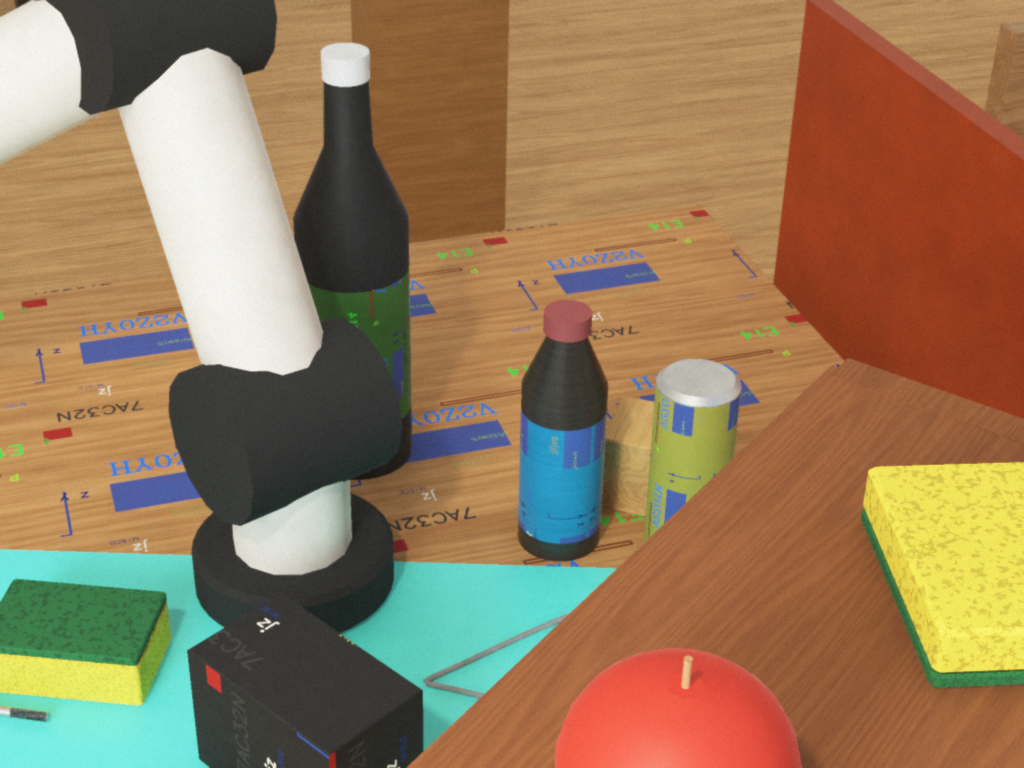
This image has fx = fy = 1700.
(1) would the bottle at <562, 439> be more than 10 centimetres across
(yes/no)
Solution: no
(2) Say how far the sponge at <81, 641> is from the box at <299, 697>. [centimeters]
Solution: 17.2 centimetres
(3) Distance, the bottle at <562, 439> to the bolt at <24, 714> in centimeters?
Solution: 35.9 centimetres
